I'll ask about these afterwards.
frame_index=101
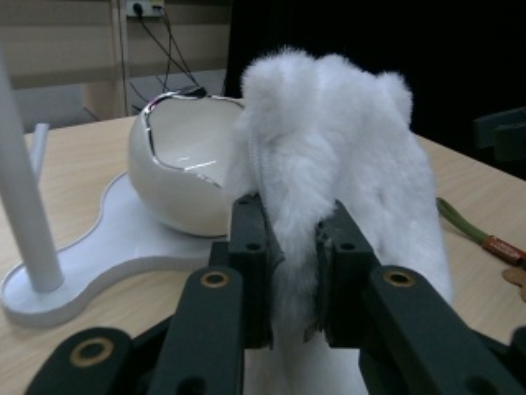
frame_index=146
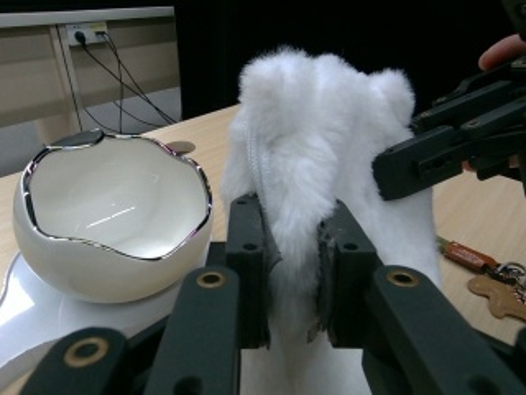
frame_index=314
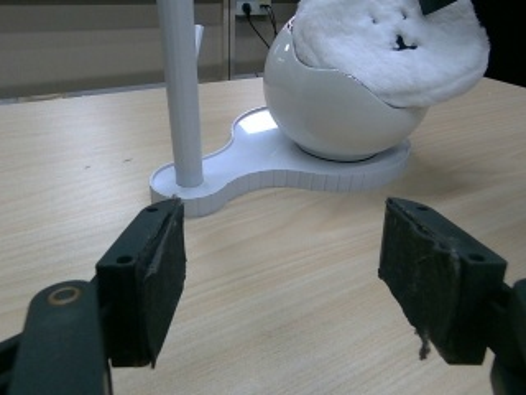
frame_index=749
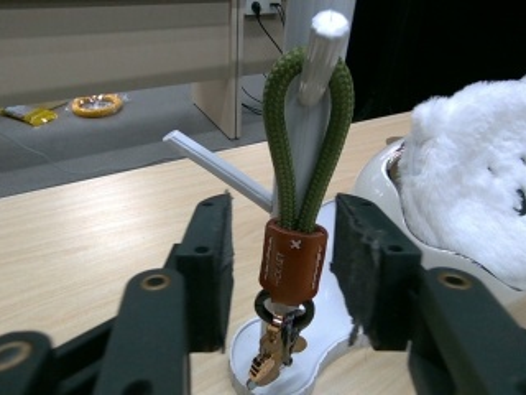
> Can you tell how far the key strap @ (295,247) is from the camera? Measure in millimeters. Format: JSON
{"answer_mm": 133}
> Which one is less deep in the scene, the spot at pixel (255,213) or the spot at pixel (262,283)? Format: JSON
{"answer": "spot at pixel (262,283)"}
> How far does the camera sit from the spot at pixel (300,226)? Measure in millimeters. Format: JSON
{"answer_mm": 134}
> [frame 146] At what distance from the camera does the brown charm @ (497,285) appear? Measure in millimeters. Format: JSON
{"answer_mm": 304}
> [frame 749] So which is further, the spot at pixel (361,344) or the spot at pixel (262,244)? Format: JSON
{"answer": "spot at pixel (262,244)"}
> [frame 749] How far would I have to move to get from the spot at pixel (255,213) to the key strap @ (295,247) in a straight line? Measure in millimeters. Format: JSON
{"answer_mm": 235}
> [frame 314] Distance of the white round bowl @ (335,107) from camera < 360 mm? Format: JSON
{"answer": true}
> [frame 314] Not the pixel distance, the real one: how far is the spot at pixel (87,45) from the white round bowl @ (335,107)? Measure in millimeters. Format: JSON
{"answer_mm": 1491}
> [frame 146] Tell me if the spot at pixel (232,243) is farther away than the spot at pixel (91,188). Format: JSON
{"answer": false}
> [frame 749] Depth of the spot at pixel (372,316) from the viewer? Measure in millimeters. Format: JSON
{"answer_mm": 78}
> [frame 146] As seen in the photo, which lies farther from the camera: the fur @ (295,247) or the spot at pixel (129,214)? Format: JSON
{"answer": "spot at pixel (129,214)"}
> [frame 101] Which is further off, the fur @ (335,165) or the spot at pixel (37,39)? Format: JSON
{"answer": "spot at pixel (37,39)"}
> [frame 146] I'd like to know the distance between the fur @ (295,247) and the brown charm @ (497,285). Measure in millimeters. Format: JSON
{"answer_mm": 290}
